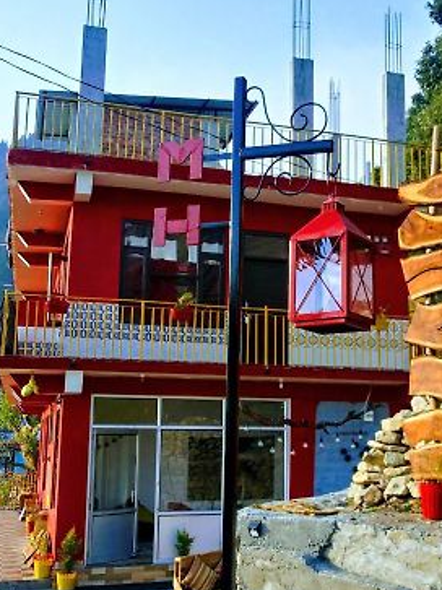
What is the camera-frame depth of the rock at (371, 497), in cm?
876.6
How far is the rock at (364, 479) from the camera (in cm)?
905.5
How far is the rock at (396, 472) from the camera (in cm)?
890.6
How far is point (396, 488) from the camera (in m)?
8.602
